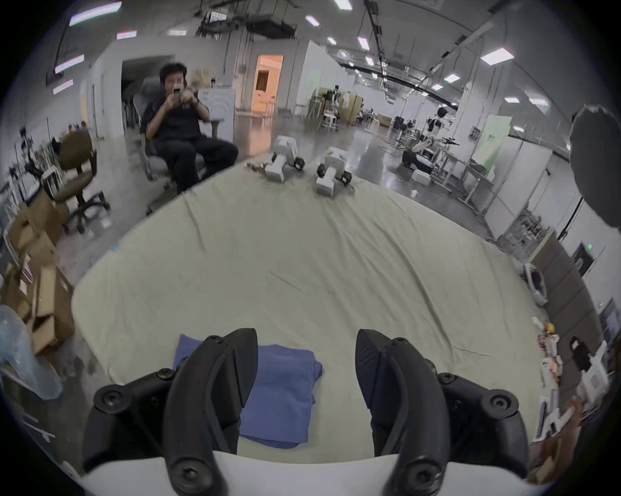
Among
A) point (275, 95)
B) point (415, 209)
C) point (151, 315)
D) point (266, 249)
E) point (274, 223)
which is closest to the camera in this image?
point (151, 315)

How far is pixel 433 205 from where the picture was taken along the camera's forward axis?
7.795 ft

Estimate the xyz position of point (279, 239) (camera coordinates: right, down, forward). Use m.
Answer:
(-0.082, -0.022, 0.503)

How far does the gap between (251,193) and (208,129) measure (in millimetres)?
1774

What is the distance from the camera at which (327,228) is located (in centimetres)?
57.8

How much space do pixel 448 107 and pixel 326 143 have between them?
16.250 ft

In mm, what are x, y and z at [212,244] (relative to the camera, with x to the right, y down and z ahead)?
(-250, -10, 445)

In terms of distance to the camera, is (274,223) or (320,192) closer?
(274,223)

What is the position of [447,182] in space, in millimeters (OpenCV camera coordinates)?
(3302, -1583, 3651)

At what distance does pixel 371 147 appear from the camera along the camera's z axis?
4.121m

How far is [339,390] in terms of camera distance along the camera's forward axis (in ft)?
0.868

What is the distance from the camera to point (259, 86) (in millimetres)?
5002

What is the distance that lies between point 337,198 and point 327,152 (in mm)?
187

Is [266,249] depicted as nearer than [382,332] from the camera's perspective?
No

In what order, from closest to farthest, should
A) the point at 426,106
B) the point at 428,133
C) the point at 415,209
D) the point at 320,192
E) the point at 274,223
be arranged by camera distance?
the point at 274,223, the point at 320,192, the point at 415,209, the point at 428,133, the point at 426,106

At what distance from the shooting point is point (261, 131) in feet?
11.690

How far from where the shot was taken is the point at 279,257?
0.459 metres

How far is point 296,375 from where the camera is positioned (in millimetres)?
262

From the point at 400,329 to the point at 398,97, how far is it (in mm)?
7447

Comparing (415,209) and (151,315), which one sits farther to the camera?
(415,209)

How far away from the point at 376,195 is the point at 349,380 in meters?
0.782

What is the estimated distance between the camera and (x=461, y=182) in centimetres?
368.8

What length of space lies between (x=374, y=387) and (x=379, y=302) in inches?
14.39
